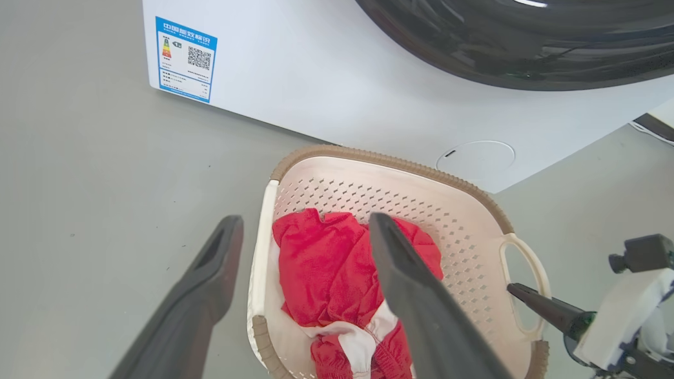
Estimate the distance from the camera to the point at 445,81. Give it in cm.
40.2 cm.
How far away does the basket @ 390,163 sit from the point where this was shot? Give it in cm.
40.3 cm.
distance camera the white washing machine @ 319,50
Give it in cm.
36.7 cm.
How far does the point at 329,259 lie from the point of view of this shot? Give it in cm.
40.7 cm.
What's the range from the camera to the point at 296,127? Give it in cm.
47.5 cm.
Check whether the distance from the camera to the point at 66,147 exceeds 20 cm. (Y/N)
Y.
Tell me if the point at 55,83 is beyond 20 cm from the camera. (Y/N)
Y.
